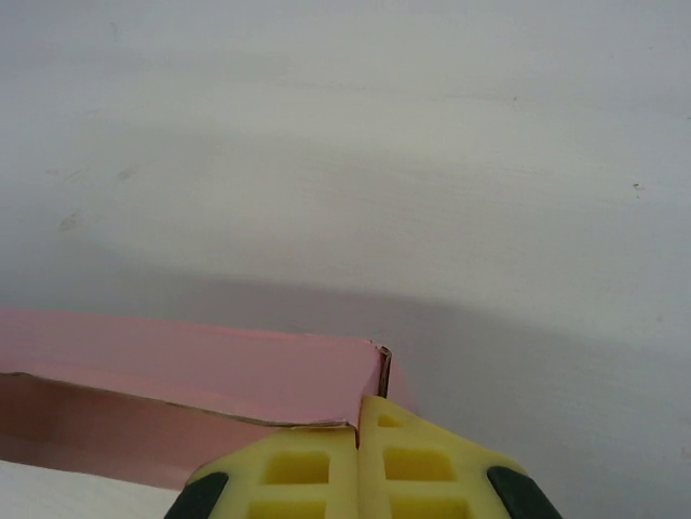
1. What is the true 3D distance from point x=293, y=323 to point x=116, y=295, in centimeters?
approx. 11.9 centimeters
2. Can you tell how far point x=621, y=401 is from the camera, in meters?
approx. 0.179 meters
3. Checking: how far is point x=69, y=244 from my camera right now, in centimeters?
approx. 28.9 centimeters
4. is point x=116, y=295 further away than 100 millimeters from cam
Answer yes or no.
yes
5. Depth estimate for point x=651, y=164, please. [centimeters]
approx. 23.3 centimeters
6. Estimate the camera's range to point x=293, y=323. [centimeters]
approx. 22.7 centimeters
